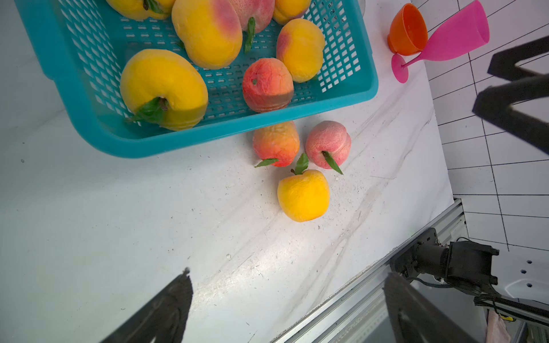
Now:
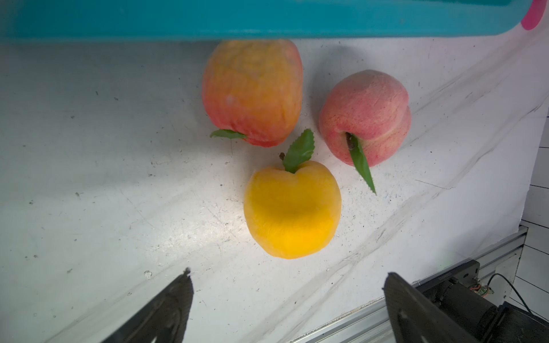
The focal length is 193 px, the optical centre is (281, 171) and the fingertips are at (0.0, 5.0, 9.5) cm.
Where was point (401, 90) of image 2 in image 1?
[341, 126]
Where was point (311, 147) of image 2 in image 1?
[307, 161]
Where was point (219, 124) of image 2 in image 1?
[266, 156]
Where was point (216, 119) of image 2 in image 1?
[264, 154]
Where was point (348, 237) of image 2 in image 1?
[339, 219]
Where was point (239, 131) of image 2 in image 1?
[276, 157]
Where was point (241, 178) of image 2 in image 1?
[271, 189]
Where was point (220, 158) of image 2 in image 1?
[259, 179]
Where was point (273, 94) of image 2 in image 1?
[290, 138]
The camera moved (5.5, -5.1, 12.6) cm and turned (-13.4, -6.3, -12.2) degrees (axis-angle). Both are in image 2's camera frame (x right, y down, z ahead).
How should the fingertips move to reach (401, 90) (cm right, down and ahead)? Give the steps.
Same point in image 1: (341, 126)
Lens distortion: small, but non-square pixels can throw off triangulation
Estimated depth: about 14.1 cm
Right of the camera: about 8.7 cm
Down from the camera: about -5.6 cm
Offset = (right, down, depth) - fingertips = (8.7, -5.6, 14.1) - (0.0, 5.0, 9.5) = (8.7, -10.6, 4.6) cm
Between the fingers? no
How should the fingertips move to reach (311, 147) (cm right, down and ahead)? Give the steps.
Same point in image 1: (307, 161)
Lens distortion: small
Corrected for the turn = (307, 161) rotated by (13.4, 6.3, 12.2) degrees = (337, 122)
Disparity in x = 337 - 311 = 26 px
Pixels from centre = 337 - 281 = 56 px
Depth = (focal length * move right - pixels from centre * move ahead) / disparity = (193 * 5.5 - 56 * 12.6) / 26 = (1061.5 - 705.6) / 26 = 355.9 / 26 = 13.7 cm
Right of the camera = (x - centre x) * depth / focal length = (311 - 281) * 13.7 / 193 = 2.1 cm
Down from the camera = (y - centre y) * depth / focal length = (147 - 171) * 13.7 / 193 = -1.7 cm
Offset = (right, down, depth) - fingertips = (2.1, -1.7, 13.7) - (0.0, 5.0, 9.5) = (2.1, -6.7, 4.2) cm
Between the fingers? no
